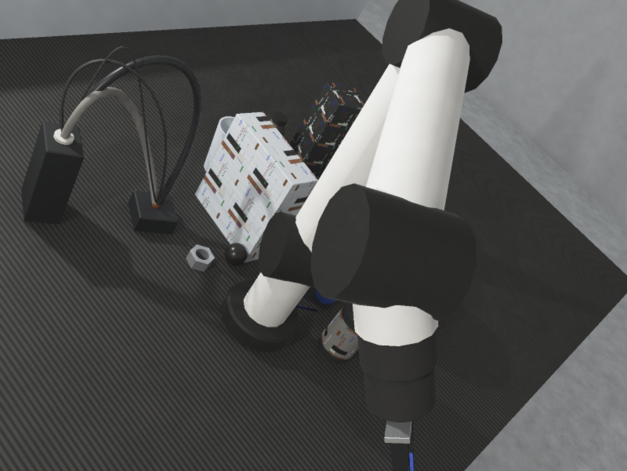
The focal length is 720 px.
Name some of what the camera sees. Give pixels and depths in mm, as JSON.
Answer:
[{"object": "ball", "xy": [235, 253], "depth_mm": 1245}, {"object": "box", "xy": [253, 180], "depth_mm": 1232}, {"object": "nut", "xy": [197, 261], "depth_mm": 1208}]

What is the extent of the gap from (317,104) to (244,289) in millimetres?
442

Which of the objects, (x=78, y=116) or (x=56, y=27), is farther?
(x=56, y=27)

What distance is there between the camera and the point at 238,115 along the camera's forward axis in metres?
1.230

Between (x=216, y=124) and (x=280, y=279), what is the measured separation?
56.5 centimetres

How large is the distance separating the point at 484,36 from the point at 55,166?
627 millimetres

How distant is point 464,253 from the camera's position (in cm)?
61.1

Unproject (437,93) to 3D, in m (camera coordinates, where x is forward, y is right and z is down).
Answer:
(0.746, 0.128, -0.147)

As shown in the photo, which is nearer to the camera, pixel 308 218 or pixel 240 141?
pixel 308 218

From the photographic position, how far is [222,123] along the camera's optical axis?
1.384 metres

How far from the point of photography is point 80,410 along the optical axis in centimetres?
95.1

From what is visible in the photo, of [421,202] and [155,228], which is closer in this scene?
[421,202]

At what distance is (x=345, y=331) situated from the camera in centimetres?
118.1

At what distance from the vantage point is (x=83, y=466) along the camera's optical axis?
903mm

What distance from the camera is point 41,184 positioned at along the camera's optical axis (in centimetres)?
107.2

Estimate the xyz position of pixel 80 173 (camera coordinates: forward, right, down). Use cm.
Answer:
(124.9, -40.2, -10.7)

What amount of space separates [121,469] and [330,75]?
128.2 cm

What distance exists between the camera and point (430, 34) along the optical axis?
826 millimetres
